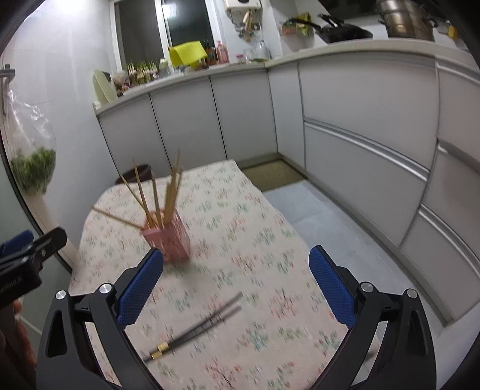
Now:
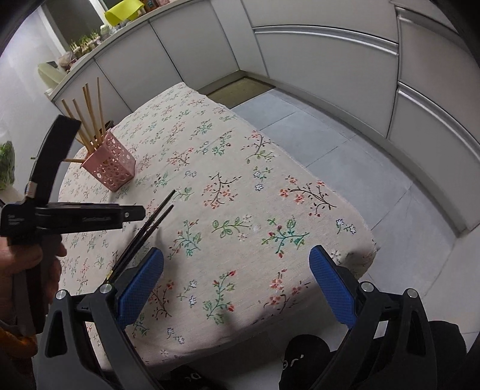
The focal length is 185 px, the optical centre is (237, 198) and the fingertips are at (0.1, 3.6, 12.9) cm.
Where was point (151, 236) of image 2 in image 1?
[217, 327]
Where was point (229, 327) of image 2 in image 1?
out of view
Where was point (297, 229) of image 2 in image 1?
[337, 339]
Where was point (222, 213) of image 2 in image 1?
[286, 323]
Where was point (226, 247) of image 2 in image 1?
[287, 347]
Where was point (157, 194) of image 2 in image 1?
[223, 291]
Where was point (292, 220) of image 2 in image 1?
[334, 333]
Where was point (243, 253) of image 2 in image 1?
[300, 352]
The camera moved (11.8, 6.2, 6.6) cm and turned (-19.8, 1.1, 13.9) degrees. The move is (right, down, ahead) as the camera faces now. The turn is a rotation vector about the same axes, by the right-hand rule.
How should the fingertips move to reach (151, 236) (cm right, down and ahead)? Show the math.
Same point in image 1: (217, 327)
Lens distortion: too large to triangulate
Depth ≈ 22.7 cm
Right of the camera ≈ -11.6 cm
Down from the camera ≈ 5.2 cm
Offset = (right, down, depth) − fingertips = (-11.6, 5.2, 22.7) − (0.1, 3.6, 12.9) = (-11.7, 1.6, 9.8) cm
Between the fingers? no
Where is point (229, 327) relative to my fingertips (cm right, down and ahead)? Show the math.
Same point in image 1: out of view, so can't triangulate
Depth ≈ 13.7 cm
Right of the camera ≈ -0.7 cm
Down from the camera ≈ 11.7 cm
Offset = (right, down, depth) − fingertips = (-0.7, 11.7, 13.7) − (0.1, 3.6, 12.9) = (-0.8, 8.1, 0.8) cm
Between the fingers? no
